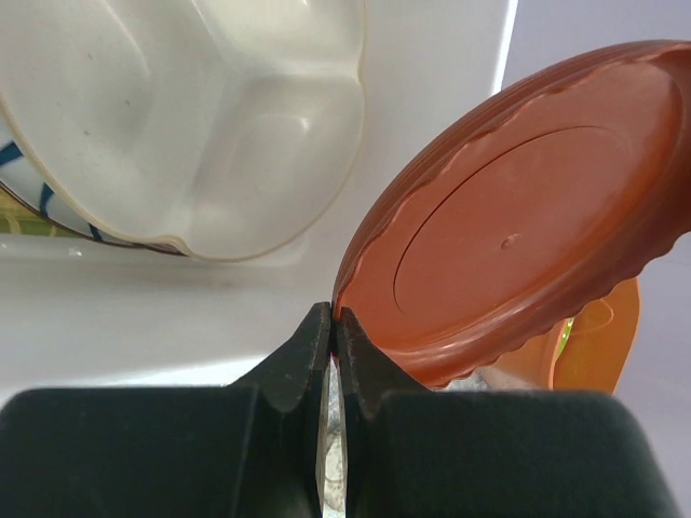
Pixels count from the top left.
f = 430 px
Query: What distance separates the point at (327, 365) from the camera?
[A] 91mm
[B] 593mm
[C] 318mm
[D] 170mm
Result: [A]
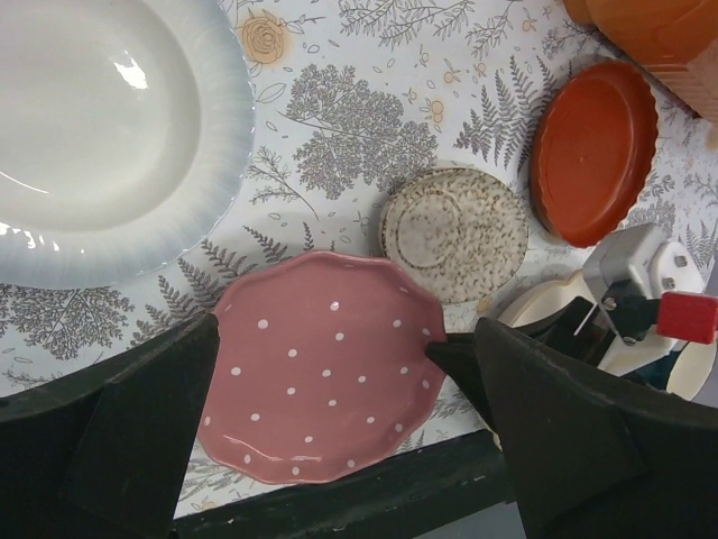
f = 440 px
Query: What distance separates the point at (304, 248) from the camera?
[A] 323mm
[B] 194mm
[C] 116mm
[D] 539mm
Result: [A]
